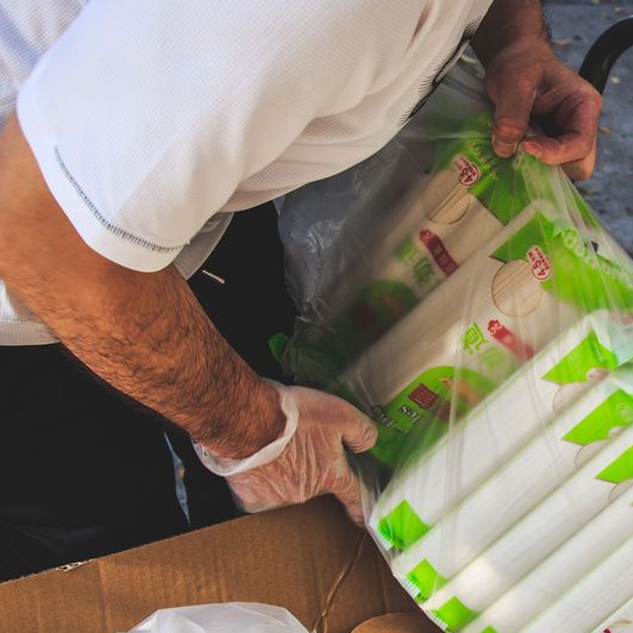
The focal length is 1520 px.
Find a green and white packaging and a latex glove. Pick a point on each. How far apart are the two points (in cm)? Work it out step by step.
Green and white packaging: pixel (532, 413), depth ≈ 116.9 cm
Latex glove: pixel (302, 455), depth ≈ 118.4 cm
Gap in the image plane ≈ 18.2 cm
Depth gap = 118.4 − 116.9 = 1.5 cm
Total distance = √(gap in the image plane² + depth gap²) = √(18.2² + 1.5²) = 18.3 cm
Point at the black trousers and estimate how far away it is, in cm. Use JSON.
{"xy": [63, 419], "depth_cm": 122.3}
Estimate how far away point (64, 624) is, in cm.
116.2
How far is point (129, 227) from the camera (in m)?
0.917
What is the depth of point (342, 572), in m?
1.295
